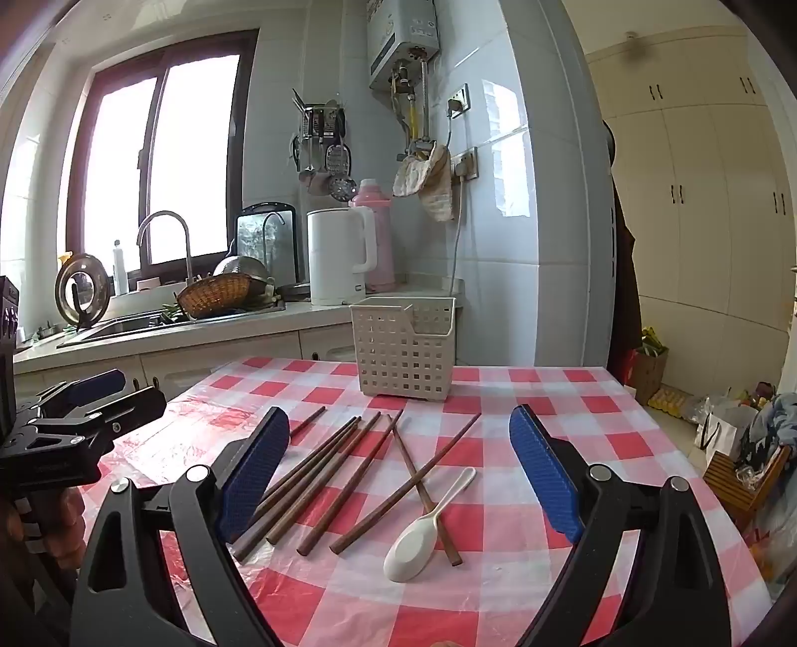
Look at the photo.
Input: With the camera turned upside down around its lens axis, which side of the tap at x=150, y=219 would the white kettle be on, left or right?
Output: Left
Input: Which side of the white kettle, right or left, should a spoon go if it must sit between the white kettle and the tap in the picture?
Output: Left
